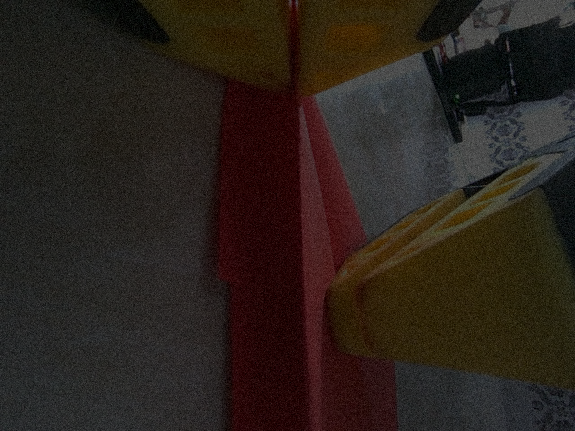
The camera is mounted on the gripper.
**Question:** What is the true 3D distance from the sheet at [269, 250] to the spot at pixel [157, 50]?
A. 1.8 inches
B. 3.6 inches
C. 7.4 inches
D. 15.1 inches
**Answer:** A

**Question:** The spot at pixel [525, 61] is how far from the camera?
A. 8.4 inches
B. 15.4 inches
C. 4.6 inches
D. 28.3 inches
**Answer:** B

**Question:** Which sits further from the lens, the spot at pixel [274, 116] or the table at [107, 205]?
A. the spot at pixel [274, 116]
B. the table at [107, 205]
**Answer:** A

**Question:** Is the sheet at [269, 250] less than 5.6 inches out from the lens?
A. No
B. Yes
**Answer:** B

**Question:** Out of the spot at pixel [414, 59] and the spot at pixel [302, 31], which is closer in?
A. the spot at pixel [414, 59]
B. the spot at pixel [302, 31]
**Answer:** B

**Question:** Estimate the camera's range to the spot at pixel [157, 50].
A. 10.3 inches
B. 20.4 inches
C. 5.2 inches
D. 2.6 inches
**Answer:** D

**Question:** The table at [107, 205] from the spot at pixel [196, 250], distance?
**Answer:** 0.8 inches

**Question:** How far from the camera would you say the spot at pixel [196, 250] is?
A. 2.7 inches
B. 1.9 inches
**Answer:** A

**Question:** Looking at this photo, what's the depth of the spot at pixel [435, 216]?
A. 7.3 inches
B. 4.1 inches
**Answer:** B

